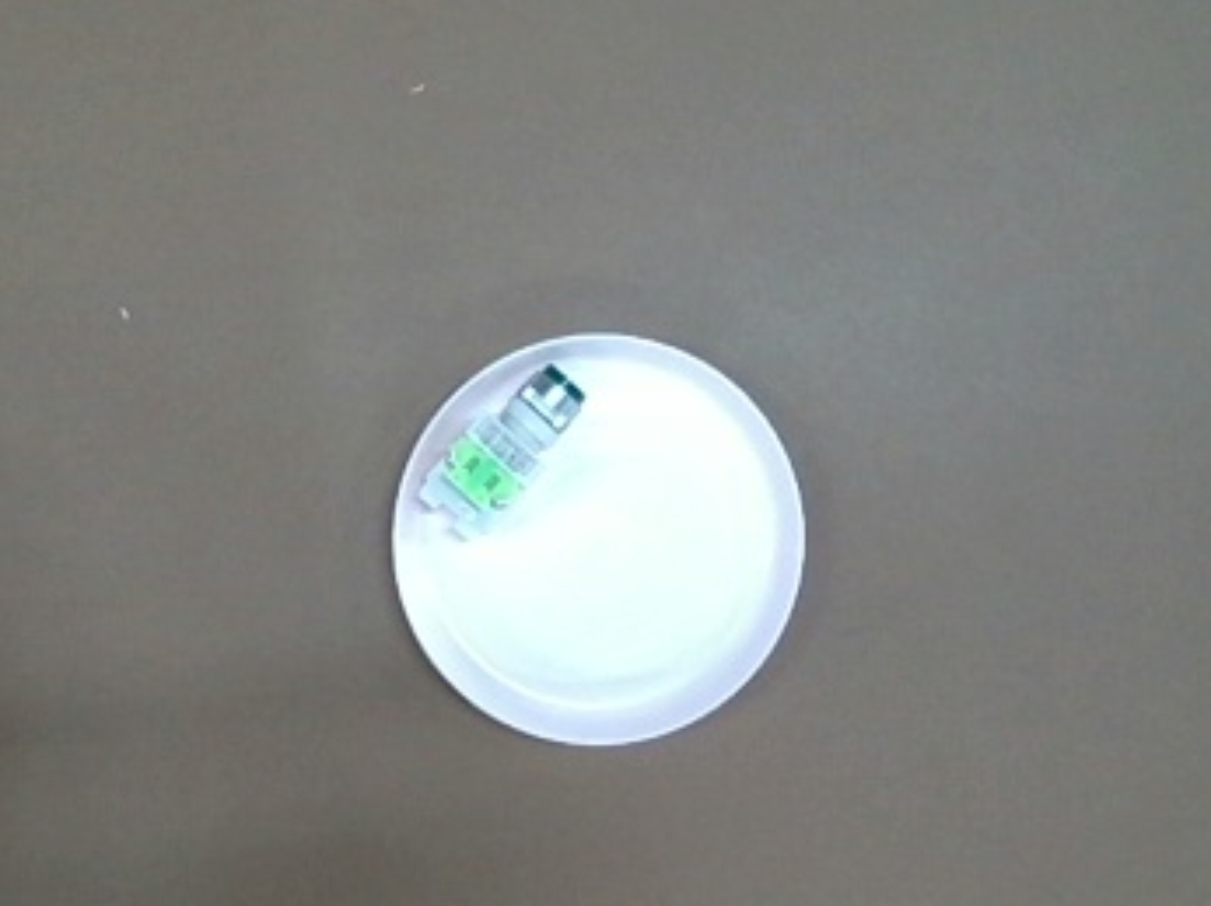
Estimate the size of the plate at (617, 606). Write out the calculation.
True size ≈ 18.4 cm
Edge pixels: (393, 538), (803, 538)
Apparent size = 803 - 393 = 410 px
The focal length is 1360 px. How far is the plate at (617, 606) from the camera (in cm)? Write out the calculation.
Depth = focal length × true size / apparent size = 1360 × 18.4 / 410 = 61.0 cm
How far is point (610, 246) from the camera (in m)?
0.608
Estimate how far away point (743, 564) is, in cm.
61.5
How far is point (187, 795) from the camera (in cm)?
64.1
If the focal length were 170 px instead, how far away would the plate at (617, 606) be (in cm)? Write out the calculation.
Depth = focal length × true size / apparent size = 170 × 18.4 / 410 = 7.6 cm
